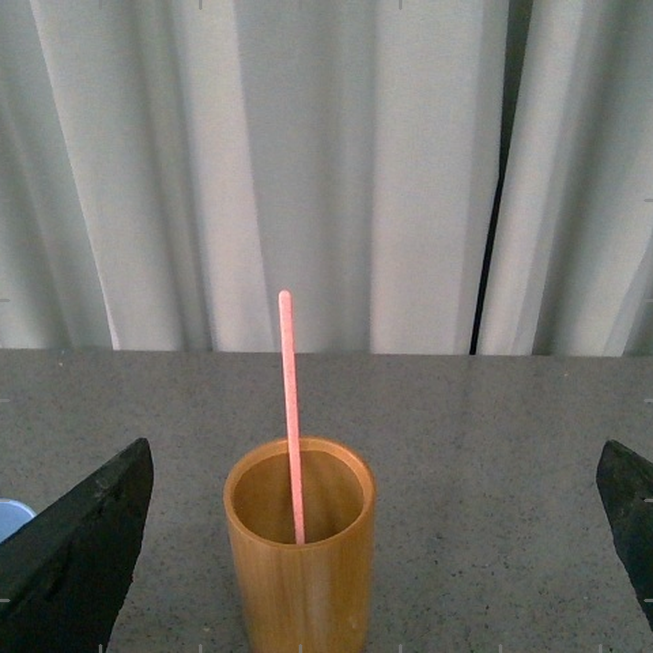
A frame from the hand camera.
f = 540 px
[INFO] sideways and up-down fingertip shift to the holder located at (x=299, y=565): 18 millimeters left and 156 millimeters down
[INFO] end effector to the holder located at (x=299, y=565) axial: 92 millimeters
